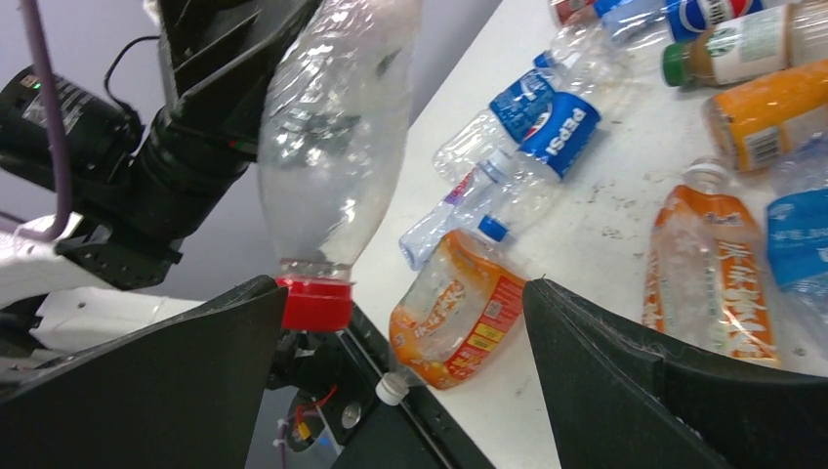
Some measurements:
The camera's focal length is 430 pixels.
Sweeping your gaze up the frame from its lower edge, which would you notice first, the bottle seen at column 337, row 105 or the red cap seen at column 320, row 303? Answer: The red cap.
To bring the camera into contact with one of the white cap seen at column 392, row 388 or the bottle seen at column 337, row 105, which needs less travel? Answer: The bottle.
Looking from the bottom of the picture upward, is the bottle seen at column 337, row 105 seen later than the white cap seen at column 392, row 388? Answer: Yes.
